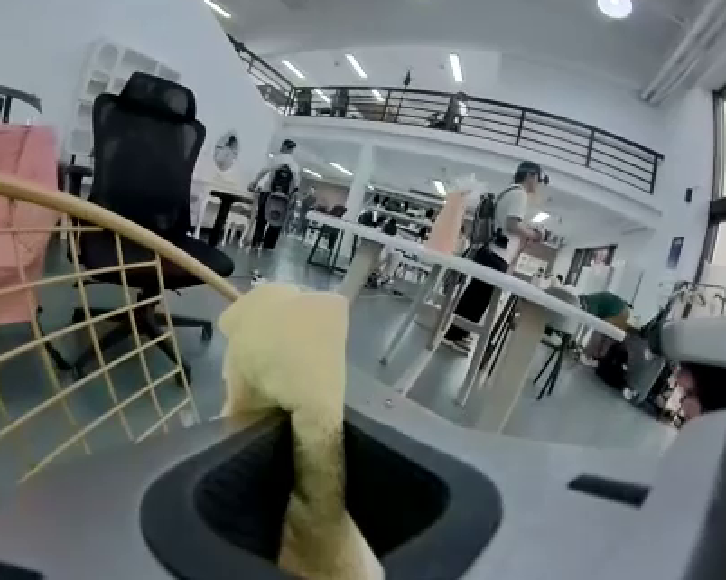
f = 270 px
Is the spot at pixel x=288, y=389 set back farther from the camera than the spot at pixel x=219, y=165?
No
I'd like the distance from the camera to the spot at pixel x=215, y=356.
1.12m
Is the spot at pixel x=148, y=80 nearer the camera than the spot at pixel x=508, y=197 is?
Yes
